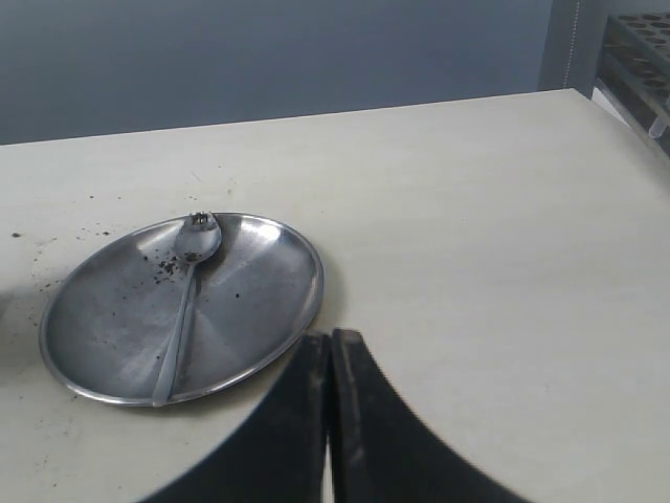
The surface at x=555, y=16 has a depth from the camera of 840 millimetres.
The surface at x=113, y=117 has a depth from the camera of 842 millimetres.
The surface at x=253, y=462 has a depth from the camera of 67 millimetres.
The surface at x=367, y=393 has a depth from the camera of 87 millimetres.
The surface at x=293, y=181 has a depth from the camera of 546 millimetres.
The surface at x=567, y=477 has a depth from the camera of 273 millimetres.
